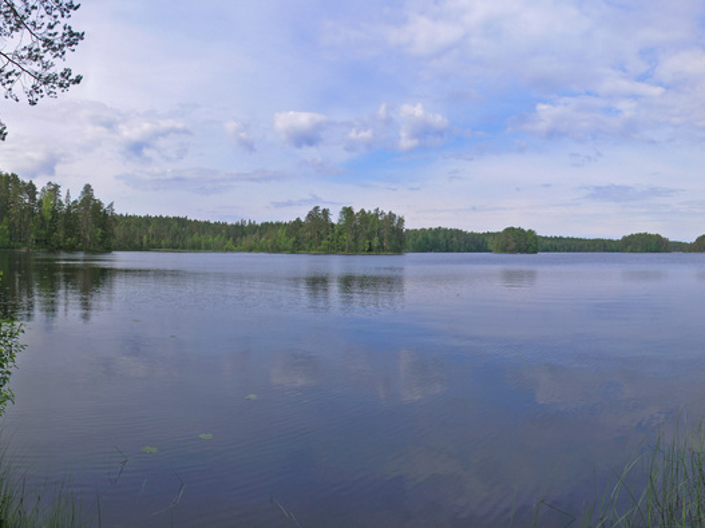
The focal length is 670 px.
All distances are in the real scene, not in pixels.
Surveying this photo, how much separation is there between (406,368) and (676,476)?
783 cm

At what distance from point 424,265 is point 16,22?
69.8 m

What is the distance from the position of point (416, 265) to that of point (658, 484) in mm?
72459

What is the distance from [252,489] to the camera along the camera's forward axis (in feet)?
25.4

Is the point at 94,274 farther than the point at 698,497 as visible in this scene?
Yes

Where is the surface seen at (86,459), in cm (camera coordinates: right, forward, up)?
(-303, 911, -235)

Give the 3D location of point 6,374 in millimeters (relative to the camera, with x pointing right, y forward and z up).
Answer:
(-3134, 7396, -1058)

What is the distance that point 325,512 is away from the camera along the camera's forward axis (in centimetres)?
695

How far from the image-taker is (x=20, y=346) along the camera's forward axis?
294 inches

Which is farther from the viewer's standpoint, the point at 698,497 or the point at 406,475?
the point at 406,475

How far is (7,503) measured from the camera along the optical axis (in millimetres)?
6954

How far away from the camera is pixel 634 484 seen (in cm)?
681

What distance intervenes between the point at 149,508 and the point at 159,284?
3488 centimetres

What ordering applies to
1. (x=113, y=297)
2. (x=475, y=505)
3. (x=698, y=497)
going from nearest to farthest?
(x=698, y=497)
(x=475, y=505)
(x=113, y=297)

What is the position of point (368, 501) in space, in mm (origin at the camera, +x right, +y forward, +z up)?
(231, 7112, -2470)

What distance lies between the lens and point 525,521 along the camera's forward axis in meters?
6.33

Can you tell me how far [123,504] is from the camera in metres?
7.52

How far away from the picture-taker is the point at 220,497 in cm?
754

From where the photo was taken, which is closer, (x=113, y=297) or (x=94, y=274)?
(x=113, y=297)

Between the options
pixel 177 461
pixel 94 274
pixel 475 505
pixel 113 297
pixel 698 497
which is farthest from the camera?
pixel 94 274

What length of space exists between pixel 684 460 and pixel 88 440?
7.58 meters

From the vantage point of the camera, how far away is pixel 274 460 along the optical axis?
8627 millimetres

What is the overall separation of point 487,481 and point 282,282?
3632 cm
